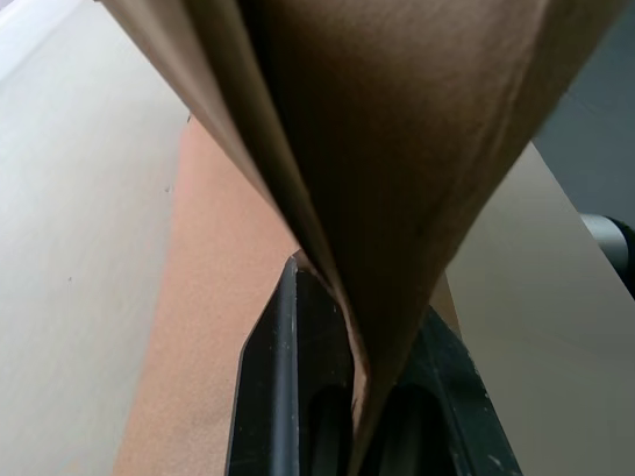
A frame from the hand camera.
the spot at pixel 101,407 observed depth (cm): 14.7
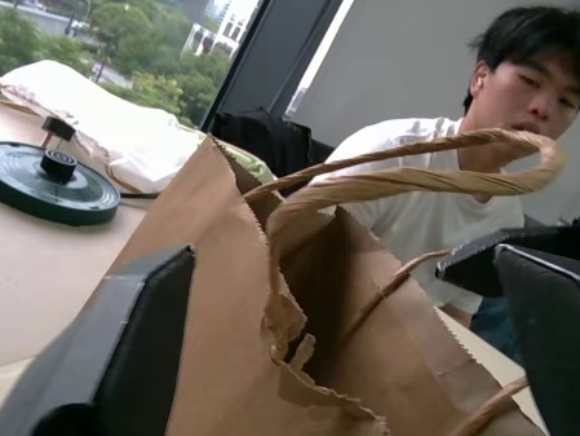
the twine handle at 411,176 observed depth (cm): 15.4
